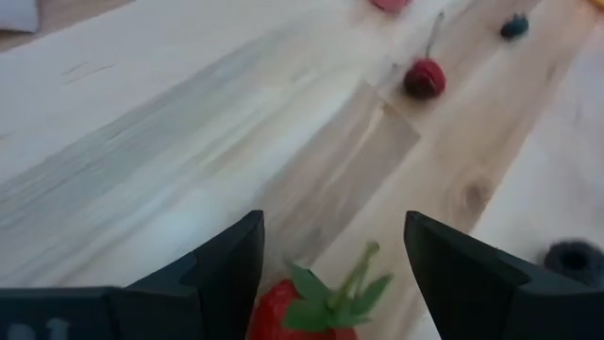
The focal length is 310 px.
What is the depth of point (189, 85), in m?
0.112
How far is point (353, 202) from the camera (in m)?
0.115
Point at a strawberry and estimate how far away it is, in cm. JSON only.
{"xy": [303, 310], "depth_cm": 9.8}
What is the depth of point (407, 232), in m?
0.105
